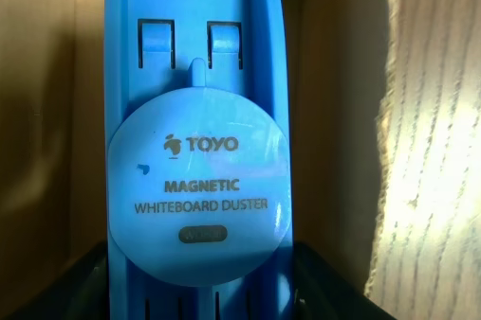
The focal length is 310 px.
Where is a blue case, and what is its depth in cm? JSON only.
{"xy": [200, 205], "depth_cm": 7.8}
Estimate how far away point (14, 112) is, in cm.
13.3
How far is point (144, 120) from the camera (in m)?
0.077
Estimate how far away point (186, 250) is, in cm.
7.7
